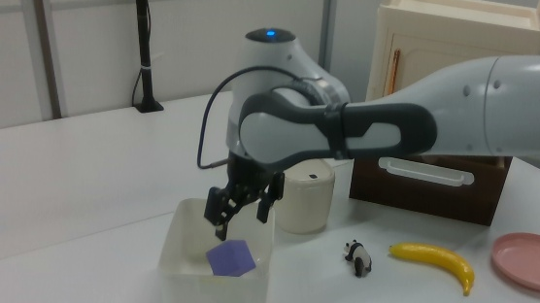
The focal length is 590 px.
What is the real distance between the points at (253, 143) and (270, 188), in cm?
29.6
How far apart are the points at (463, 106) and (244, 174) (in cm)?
38.0
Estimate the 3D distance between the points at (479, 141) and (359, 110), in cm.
13.6
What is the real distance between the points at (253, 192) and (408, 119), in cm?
38.0
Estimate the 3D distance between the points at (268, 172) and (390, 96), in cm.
30.1
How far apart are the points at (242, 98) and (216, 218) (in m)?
0.205
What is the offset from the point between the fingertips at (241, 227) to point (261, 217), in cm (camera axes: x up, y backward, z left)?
1.9, -2.2, -3.3
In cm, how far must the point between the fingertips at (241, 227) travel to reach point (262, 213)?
4.6
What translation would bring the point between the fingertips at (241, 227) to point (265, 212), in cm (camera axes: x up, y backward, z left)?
2.7, -0.9, -4.1
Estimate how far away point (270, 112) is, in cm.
71.1
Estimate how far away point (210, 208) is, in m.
0.929
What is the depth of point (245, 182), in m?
0.910
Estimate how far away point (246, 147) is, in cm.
74.2
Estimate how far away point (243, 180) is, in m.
0.909
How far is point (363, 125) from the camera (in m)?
0.665
